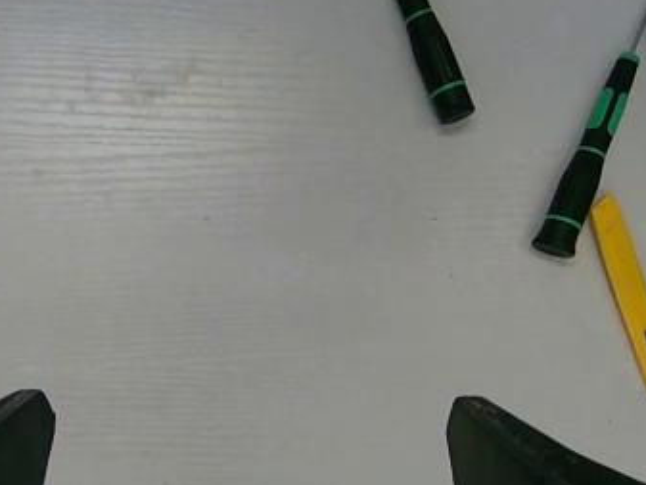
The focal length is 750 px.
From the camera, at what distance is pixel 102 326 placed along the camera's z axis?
0.318 meters

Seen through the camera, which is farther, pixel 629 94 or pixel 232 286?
pixel 629 94

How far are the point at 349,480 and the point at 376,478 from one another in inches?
0.48

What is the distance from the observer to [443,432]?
0.335 m

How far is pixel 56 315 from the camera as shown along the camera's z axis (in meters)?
0.316

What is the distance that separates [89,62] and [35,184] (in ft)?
0.191

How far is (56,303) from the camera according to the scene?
0.317 meters

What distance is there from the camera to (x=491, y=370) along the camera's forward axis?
341 mm

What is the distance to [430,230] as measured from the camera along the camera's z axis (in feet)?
1.125

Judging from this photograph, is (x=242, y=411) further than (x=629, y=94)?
No

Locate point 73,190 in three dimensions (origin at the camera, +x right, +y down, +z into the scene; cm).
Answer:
(-10.8, -2.2, 32.2)

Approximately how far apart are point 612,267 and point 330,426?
0.480ft

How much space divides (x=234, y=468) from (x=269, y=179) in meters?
0.129

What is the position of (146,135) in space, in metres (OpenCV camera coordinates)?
(-0.077, -0.046, 0.329)

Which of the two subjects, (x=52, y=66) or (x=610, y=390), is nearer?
(x=52, y=66)

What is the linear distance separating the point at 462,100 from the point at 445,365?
11.6 cm

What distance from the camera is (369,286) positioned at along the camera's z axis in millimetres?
336

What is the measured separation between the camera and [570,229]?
0.337m

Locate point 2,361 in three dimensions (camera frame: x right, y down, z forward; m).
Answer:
(-0.138, 0.051, 0.311)

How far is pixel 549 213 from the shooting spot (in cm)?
34.2

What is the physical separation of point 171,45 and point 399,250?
13.5 centimetres
